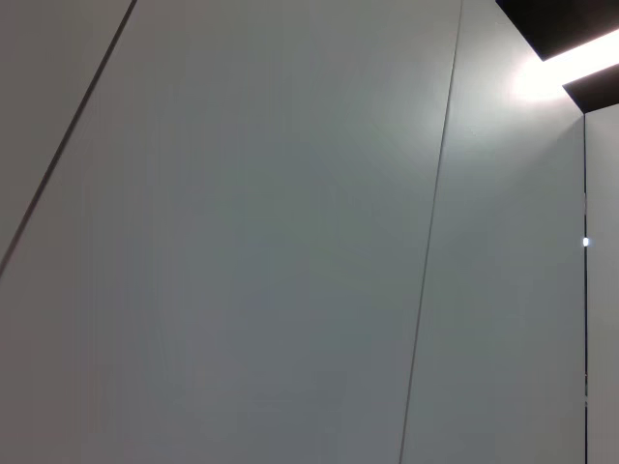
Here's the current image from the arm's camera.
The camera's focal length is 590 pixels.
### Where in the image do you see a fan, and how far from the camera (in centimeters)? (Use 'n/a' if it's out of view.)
n/a

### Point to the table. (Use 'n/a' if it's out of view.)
n/a

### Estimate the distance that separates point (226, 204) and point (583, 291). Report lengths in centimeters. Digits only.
74.0

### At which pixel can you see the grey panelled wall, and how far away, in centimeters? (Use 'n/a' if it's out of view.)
(290, 242), 52.3 centimetres

